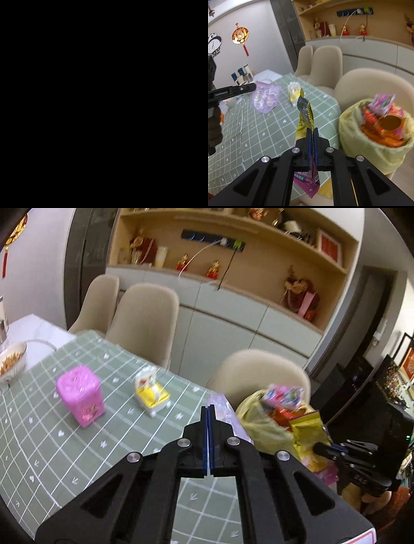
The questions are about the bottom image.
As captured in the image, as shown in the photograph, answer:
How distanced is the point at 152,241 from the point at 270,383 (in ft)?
4.510

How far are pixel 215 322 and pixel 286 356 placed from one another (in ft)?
1.691

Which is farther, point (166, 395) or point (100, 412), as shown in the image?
point (166, 395)

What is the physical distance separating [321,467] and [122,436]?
34.7 cm

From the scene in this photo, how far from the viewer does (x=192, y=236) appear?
87.1cm

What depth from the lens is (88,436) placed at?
23.1cm

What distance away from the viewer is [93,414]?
0.814 feet

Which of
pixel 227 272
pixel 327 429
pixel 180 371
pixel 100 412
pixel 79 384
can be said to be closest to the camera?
pixel 79 384

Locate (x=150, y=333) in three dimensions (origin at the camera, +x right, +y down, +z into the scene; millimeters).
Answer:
(-314, -226, 853)

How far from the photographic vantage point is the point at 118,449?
0.785 ft

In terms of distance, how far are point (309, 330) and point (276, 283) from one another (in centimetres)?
44.0

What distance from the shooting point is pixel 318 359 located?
7.599ft

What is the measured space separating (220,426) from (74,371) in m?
0.286

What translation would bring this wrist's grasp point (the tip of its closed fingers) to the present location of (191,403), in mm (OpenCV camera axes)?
(-34, 39, 249)

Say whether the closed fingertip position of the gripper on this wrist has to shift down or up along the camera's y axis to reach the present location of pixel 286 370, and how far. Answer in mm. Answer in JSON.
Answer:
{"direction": "up", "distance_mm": 42}

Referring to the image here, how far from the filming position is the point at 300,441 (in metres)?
0.177

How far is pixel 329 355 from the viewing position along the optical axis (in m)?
2.130

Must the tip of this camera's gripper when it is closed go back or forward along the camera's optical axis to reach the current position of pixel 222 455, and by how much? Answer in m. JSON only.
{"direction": "back", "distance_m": 0.058}

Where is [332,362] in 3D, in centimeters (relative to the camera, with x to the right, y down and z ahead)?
(226.8, -18.8, 216.4)

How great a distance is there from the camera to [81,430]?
23.1cm

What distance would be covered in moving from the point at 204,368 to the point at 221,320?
1.276 ft

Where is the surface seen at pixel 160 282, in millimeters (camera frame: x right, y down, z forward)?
(-295, -593, 892)

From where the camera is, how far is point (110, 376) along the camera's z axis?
36.2 cm

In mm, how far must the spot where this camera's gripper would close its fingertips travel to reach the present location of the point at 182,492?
195

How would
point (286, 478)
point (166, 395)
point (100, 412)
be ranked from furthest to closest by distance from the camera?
1. point (166, 395)
2. point (100, 412)
3. point (286, 478)

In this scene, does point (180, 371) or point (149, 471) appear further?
point (180, 371)
